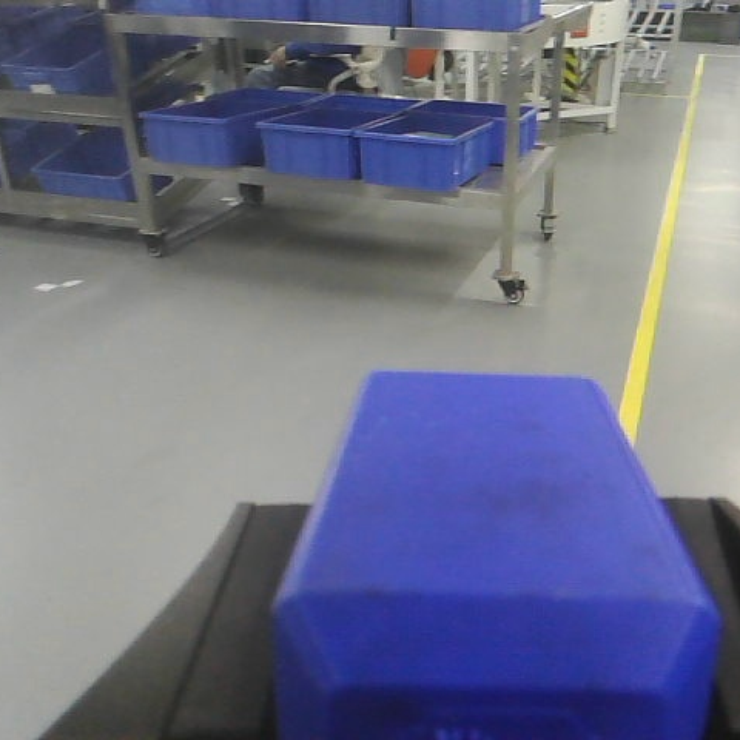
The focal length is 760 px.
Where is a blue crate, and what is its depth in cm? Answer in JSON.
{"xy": [494, 581], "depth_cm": 7.6}
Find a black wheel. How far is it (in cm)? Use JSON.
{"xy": [252, 199], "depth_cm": 362.3}
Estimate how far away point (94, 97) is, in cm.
277.8
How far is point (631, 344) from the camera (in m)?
2.397
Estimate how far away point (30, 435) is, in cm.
194.4
